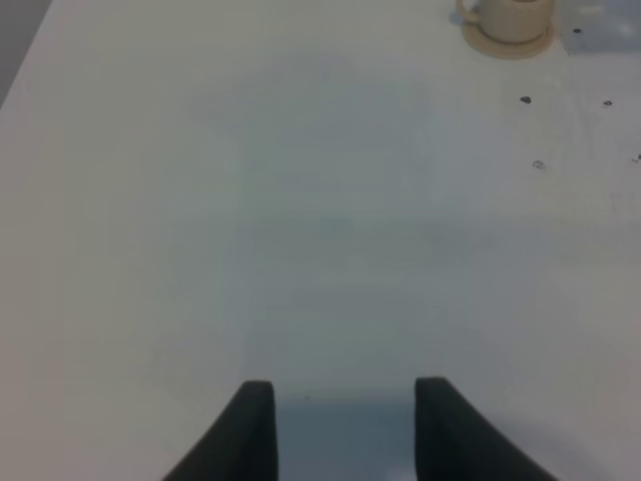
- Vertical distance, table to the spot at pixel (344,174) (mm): 0
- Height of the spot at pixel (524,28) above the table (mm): 20
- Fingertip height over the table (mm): 216
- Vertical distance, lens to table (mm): 337
